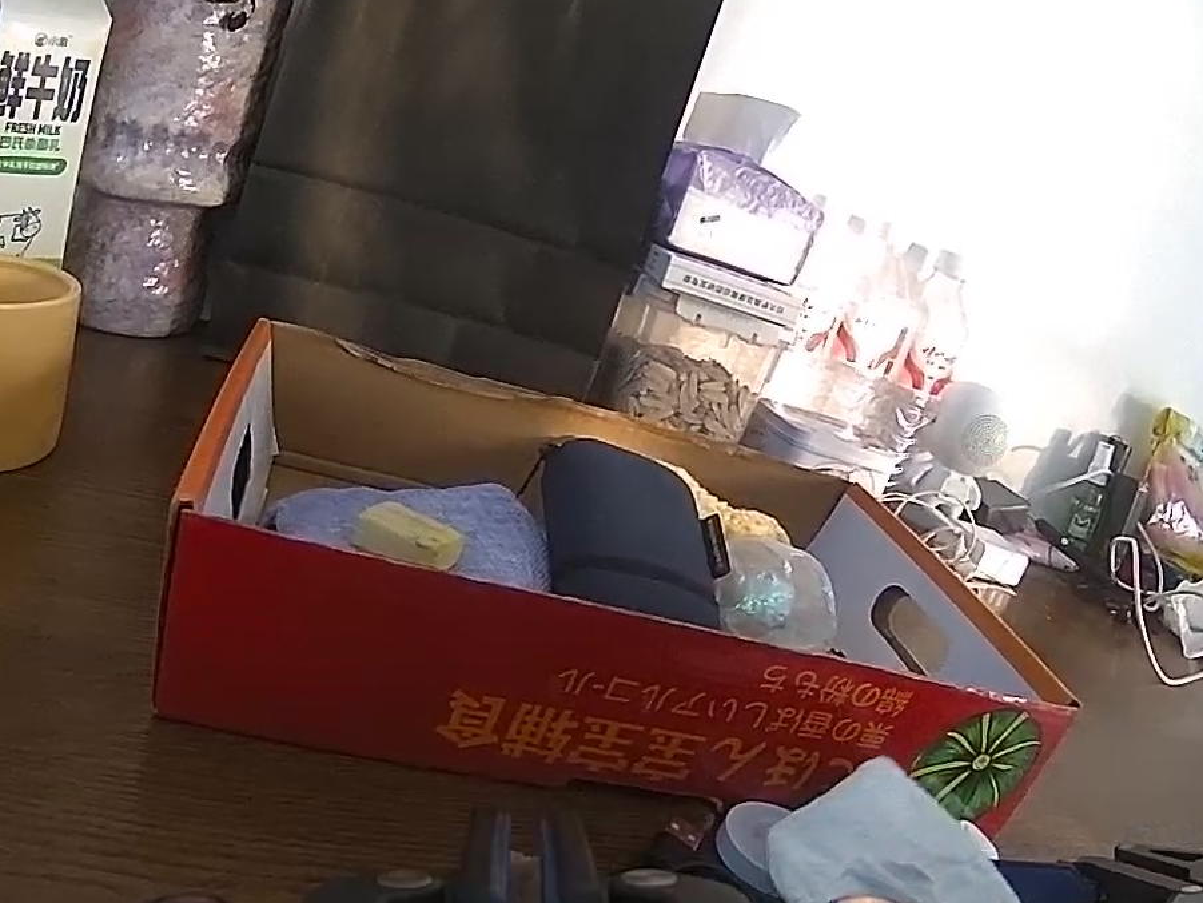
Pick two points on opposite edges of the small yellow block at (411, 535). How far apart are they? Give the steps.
Physical size ≈ 3.6 cm
Opposite edges: (358, 520), (462, 550)
Apparent size = √((462 - 358)² + (550 - 520)²) = 108 px
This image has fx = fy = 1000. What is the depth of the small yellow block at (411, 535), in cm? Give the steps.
Depth = focal length · physical size / apparent size = 1000 · 3.6 / 108 = 33.3 cm
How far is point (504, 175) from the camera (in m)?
0.59
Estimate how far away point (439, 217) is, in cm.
60.1
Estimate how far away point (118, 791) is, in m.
0.26
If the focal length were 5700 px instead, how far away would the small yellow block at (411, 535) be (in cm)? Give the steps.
Depth = focal length · physical size / apparent size = 5700 · 3.6 / 108 = 190.0 cm
